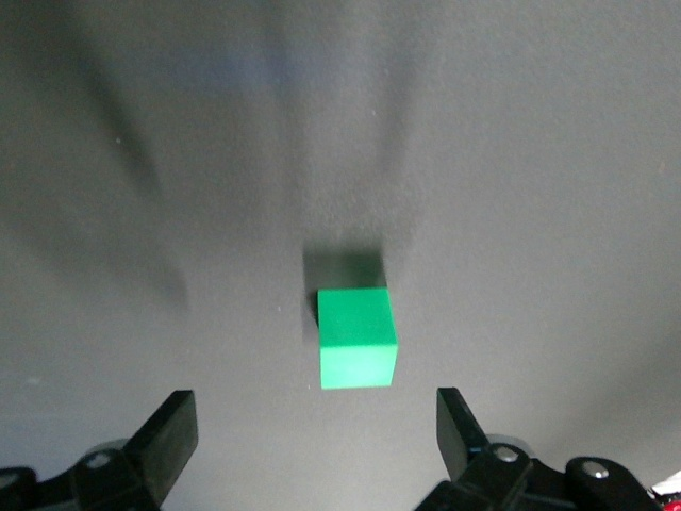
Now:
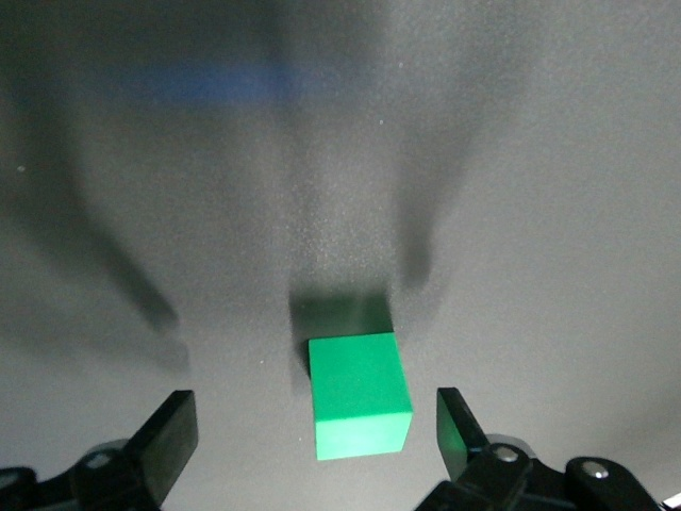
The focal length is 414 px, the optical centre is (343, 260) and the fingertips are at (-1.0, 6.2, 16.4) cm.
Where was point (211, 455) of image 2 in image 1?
[230, 398]
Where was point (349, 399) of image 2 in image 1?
[348, 333]
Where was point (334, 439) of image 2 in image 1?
[335, 367]
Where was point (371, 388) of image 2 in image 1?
[366, 326]
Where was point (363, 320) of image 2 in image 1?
[362, 275]
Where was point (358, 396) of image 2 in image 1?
[355, 332]
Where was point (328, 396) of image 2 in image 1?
[331, 333]
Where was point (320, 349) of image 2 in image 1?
[327, 298]
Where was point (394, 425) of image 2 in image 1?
[383, 357]
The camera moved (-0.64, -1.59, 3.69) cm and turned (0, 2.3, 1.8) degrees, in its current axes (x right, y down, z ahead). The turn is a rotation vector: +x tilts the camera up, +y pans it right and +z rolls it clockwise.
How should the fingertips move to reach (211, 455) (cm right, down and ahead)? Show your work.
Match in image 1: (230, 398)
Lens distortion: small
With the camera's turn undone = (230, 398) rotated by (0, -2.3, -1.8) degrees = (216, 403)
Parallax in y = 403 - 455 = -52 px
Pixels from centre = 403 - 260 = 143 px
Depth = (focal length · move down - pixels from centre · move ahead) / parallax = (414 · (-1.59) - 143 · 3.69) / (-52) = (-658.26 - 527.67) / (-52) = -1185.93 / (-52) = 22.8 cm
Right of the camera = (x - centre x) · depth / focal length = (211 - 343) · 22.8 / 414 = -7.3 cm
Down from the camera = (y - centre y) · depth / focal length = (455 - 260) · 22.8 / 414 = 10.7 cm
From the fingertips = (right, down, depth) - fingertips = (-7.3, 10.7, 22.8) - (-1.0, 6.2, 16.4) = (-6.3, 4.5, 6.4) cm
Between the fingers? no
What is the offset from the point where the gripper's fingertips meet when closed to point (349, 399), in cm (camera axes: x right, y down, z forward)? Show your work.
Match in image 1: (348, 333)
Lens distortion: small
With the camera's turn undone = (348, 333) rotated by (0, -2.3, -1.8) degrees = (334, 333)
Parallax in y = 333 - 399 = -66 px
Pixels from centre = 333 - 260 = 73 px
Depth = (focal length · move down - pixels from centre · move ahead) / parallax = (414 · (-1.59) - 73 · 3.69) / (-66) = (-658.26 - 269.37) / (-66) = -927.63 / (-66) = 14.1 cm
Right of the camera = (x - centre x) · depth / focal length = (349 - 343) · 14.1 / 414 = 0.2 cm
Down from the camera = (y - centre y) · depth / focal length = (399 - 260) · 14.1 / 414 = 4.7 cm
From the fingertips = (right, down, depth) - fingertips = (0.2, 4.7, 14.1) - (-1.0, 6.2, 16.4) = (1.2, -1.5, -2.3) cm
Between the fingers? maybe
